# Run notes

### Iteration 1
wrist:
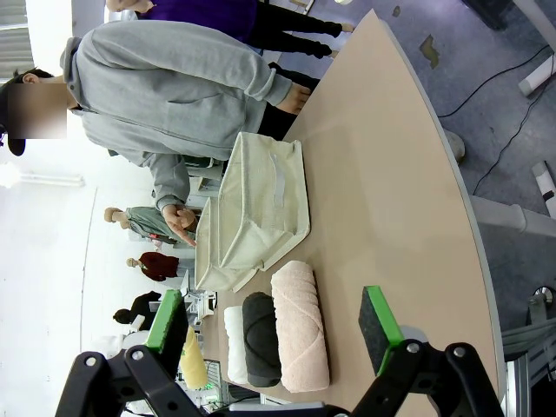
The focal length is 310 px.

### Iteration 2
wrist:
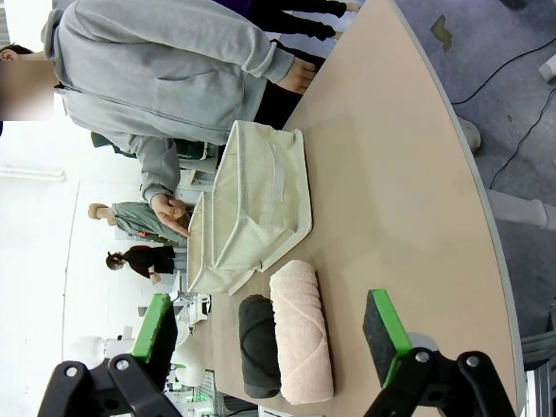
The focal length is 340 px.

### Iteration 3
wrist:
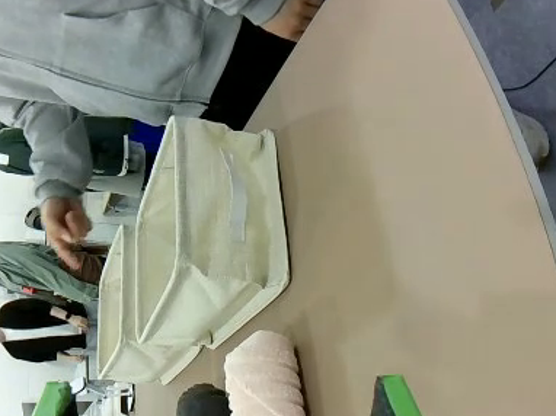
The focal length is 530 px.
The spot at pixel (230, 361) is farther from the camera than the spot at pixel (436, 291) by 156 millimetres.
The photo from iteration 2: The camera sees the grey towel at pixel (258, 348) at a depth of 630 millimetres.
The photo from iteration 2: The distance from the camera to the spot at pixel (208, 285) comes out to 934 millimetres.
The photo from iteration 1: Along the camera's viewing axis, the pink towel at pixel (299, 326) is 474 millimetres out.
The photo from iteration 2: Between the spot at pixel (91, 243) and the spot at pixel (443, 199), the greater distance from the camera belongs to the spot at pixel (91, 243).
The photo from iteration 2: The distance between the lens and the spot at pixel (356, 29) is 495 millimetres.
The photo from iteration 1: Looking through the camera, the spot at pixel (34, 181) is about 4215 millimetres away.
